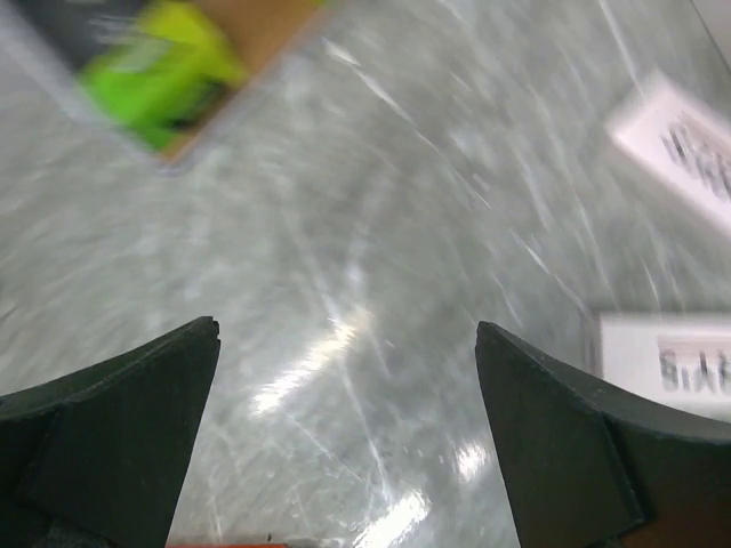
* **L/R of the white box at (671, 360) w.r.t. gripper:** Right.
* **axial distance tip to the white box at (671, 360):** 6 cm.
